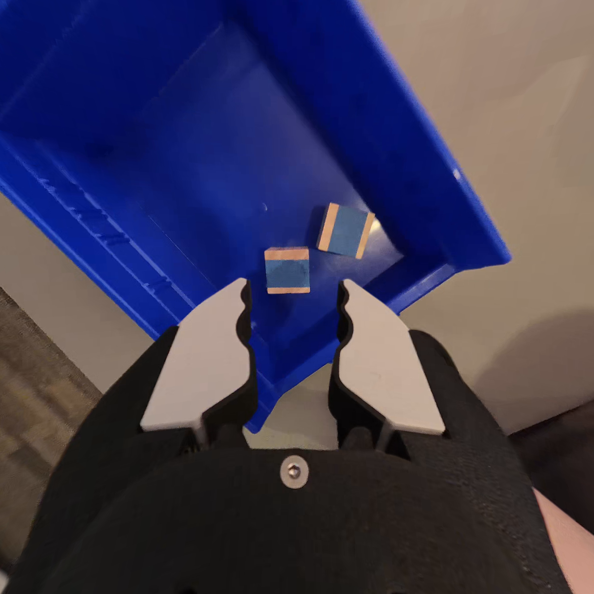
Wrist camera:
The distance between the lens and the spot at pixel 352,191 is 23.7 centimetres.
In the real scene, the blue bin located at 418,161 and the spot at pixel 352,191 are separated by 8.4 centimetres, point to point.
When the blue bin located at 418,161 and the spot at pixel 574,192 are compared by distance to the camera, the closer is the blue bin located at 418,161.
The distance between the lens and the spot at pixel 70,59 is 16.0 centimetres.
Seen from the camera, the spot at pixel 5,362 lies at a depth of 112.8 centimetres.
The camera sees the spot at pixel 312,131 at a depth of 22.5 centimetres.
